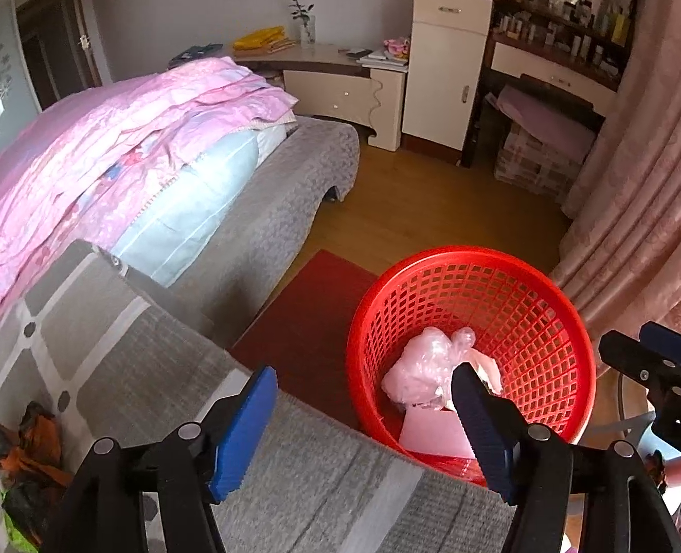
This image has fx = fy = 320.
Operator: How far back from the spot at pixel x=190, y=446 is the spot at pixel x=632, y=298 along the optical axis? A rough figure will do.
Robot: 0.39m
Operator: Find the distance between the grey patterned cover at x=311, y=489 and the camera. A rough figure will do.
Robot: 0.13m
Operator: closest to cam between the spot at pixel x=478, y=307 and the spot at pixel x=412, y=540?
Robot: The spot at pixel x=412, y=540
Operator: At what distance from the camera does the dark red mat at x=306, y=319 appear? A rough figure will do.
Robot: 0.44m
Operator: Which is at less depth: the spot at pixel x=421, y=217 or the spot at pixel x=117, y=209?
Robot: The spot at pixel x=117, y=209
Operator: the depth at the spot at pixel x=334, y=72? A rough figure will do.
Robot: 1.19m
